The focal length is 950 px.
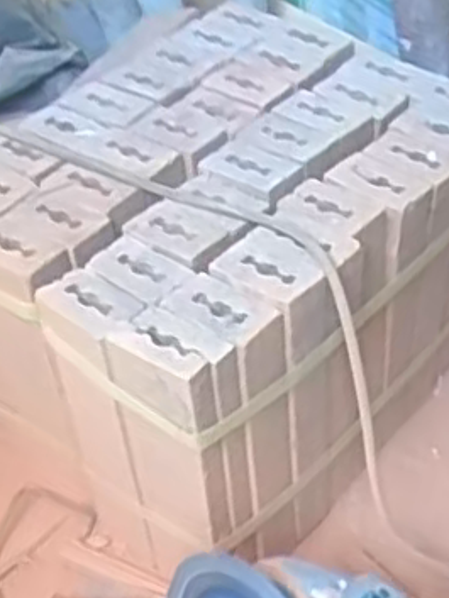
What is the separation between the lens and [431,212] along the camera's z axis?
0.65 metres

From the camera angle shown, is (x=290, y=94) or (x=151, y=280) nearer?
(x=151, y=280)

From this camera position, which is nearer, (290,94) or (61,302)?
(61,302)

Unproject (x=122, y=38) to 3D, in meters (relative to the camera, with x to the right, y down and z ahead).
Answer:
(-0.098, -0.254, 0.993)

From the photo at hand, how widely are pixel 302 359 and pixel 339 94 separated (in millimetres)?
225

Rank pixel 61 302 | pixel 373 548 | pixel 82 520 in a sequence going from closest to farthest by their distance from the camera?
pixel 61 302 < pixel 373 548 < pixel 82 520

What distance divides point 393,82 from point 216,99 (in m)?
0.13

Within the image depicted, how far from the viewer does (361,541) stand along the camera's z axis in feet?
2.25

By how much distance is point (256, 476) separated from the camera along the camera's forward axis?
0.63 meters

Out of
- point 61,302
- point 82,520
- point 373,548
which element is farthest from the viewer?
point 82,520

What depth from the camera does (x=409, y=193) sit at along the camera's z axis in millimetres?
625

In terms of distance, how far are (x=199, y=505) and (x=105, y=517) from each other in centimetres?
18.2

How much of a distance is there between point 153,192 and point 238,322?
0.457 feet

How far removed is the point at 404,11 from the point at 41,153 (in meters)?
0.29

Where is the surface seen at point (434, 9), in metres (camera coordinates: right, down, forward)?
(0.158, -0.215, 0.734)

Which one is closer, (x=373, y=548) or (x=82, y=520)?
(x=373, y=548)

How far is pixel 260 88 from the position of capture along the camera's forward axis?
0.73m

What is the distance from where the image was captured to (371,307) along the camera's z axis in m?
0.63

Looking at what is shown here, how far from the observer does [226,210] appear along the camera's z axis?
2.067 feet

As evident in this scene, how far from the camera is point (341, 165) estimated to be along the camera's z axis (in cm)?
64.6

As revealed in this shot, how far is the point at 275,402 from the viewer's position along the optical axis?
0.59 m

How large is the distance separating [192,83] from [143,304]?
241mm

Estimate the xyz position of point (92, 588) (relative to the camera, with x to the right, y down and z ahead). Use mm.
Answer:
(-98, 213, 688)
